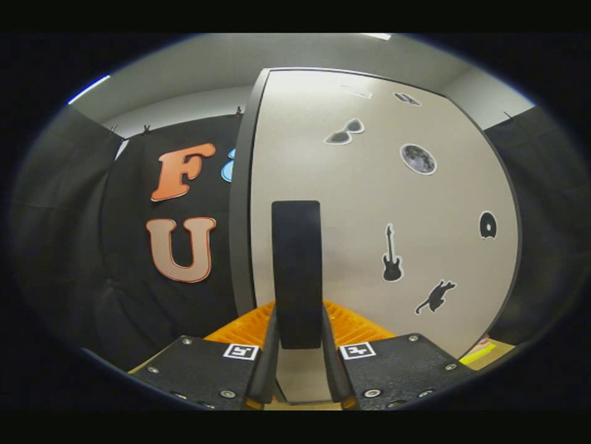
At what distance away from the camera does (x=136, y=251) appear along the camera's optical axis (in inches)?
17.23

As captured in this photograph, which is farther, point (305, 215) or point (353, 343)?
point (305, 215)

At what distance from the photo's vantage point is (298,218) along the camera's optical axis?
0.119 meters

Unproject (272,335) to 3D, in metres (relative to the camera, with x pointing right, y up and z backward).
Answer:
(-0.013, -0.071, -0.091)

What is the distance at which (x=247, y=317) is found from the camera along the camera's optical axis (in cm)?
10.5

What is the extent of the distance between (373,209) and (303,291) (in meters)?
0.101

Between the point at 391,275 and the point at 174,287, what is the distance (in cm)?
57.0

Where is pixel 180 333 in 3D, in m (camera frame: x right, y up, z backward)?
(-0.352, -0.380, -0.427)

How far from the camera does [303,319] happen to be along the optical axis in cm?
11.3

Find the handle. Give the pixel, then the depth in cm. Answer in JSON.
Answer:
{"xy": [296, 272], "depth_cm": 11.5}

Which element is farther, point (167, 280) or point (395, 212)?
point (167, 280)

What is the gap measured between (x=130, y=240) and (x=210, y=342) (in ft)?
1.923

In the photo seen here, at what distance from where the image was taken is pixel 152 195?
0.487 meters

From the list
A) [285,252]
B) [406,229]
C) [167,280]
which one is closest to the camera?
[285,252]

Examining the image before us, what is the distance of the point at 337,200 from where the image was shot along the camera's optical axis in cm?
16.7

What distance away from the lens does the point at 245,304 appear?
141 millimetres

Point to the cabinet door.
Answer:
(431, 246)

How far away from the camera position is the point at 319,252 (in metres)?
0.116

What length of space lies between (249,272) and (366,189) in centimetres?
13.0
